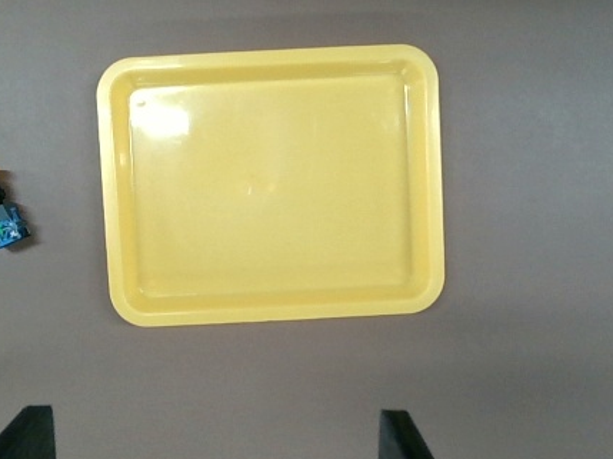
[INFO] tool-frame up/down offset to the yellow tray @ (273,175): up by 5.8 cm
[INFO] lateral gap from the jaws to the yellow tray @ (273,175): right by 2.9 cm
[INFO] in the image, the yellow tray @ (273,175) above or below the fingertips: above
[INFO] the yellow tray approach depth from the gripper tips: 41.7 cm
